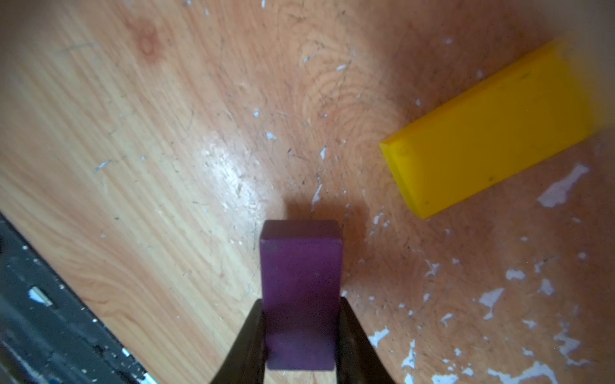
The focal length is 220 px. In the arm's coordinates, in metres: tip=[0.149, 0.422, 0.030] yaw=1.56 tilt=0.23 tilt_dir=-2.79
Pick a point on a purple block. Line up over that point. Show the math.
Purple block: pixel (301, 283)
Spot straight below the gripper: (302, 311)
Offset right in the picture ≈ 0.000 m
Offset up in the picture ≈ 0.021 m
Picture right, in the arm's axes = (cos(yaw), sin(yaw)) = (cos(1.56), sin(1.56)) = (0.011, 1.000)
Picture up, in the arm's axes = (-sin(yaw), cos(yaw)) = (-1.000, 0.011)
Move = offset right × picture right + offset up × picture up = 0.000 × (0.011, 1.000) + 0.021 × (-1.000, 0.011) = (-0.021, 0.000) m
Goal = tip + move = (0.149, 0.422) + (-0.021, 0.000) = (0.128, 0.422) m
Distance to move = √((-0.021)² + 0.000²) = 0.021 m
Lined up to begin with (within 0.02 m)? 0.021 ≥ 0.02, so no
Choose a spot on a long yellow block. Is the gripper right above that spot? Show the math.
Long yellow block: pixel (489, 129)
Spot straight below the gripper: (302, 311)
Offset right in the picture ≈ 0.062 m
Offset up in the picture ≈ 0.073 m
Picture right, in the arm's axes = (cos(yaw), sin(yaw)) = (cos(1.56), sin(1.56)) = (0.011, 1.000)
Picture up, in the arm's axes = (-sin(yaw), cos(yaw)) = (-1.000, 0.011)
Move = offset right × picture right + offset up × picture up = 0.062 × (0.011, 1.000) + 0.073 × (-1.000, 0.011) = (-0.072, 0.063) m
Goal = tip + move = (0.149, 0.422) + (-0.072, 0.063) = (0.077, 0.485) m
Distance to move = √((-0.072)² + 0.063²) = 0.096 m
Lined up (within 0.02 m)? 0.096 ≥ 0.02, so no
